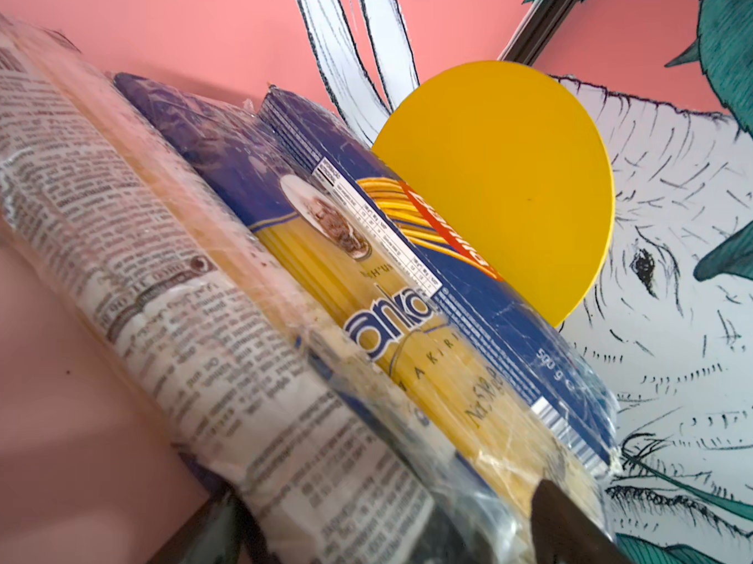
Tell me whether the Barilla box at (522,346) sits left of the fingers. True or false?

False

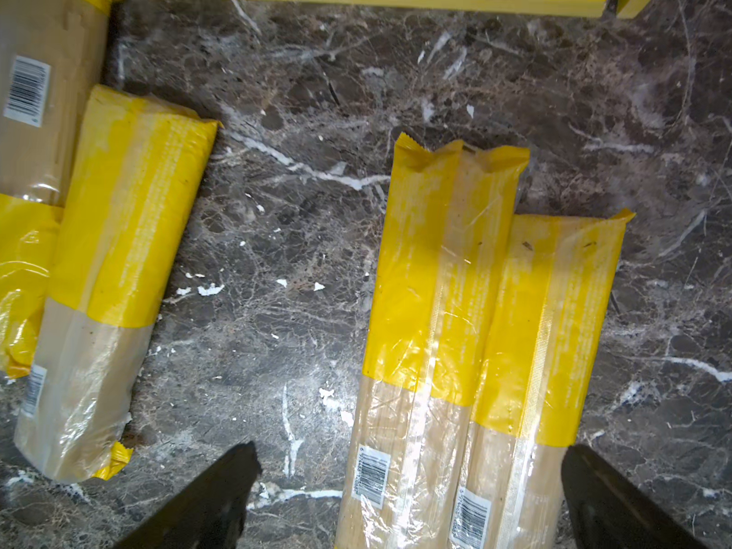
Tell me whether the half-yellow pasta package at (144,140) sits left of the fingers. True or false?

True

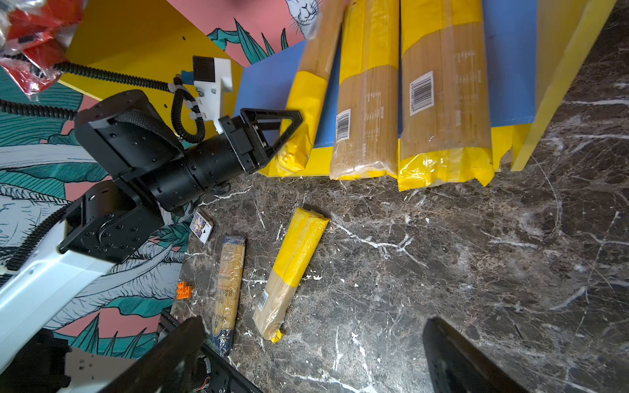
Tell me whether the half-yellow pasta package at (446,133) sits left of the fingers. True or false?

False

